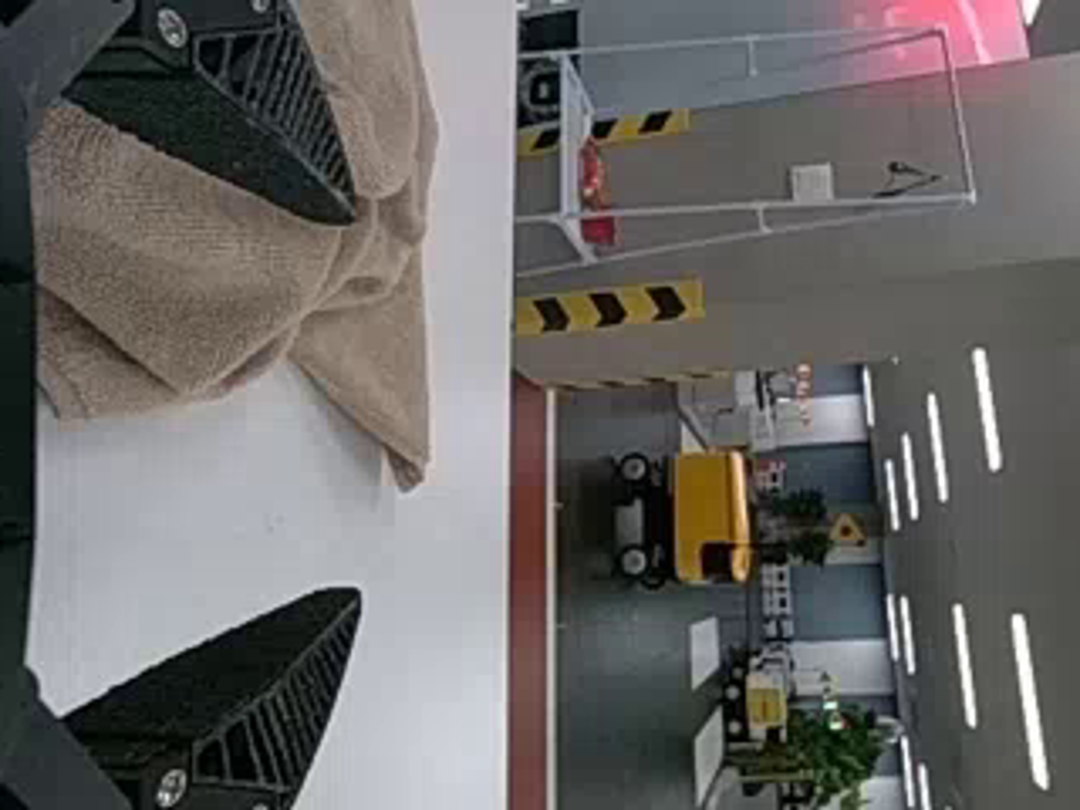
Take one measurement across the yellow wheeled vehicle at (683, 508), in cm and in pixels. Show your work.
Physical span ~ 72.8 cm
Endpoints: (683, 453), (683, 582)
Apparent span = 582 - 453 = 129 px
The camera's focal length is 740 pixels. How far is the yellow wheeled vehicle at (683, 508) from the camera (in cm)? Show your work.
Depth = focal length * physical span / apparent span = 740 * 72.8 / 129 = 417.6 cm
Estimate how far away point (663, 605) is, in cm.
549.3
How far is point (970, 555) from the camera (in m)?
7.443
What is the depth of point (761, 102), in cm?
235.8
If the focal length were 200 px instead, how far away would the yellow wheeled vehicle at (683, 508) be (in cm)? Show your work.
Depth = focal length * physical span / apparent span = 200 * 72.8 / 129 = 112.9 cm
